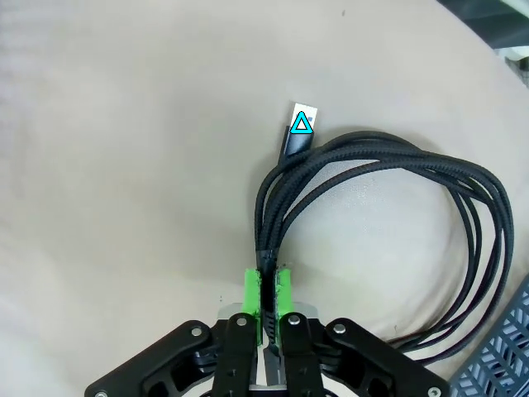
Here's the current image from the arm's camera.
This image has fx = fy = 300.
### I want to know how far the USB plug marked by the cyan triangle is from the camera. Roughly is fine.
6 inches

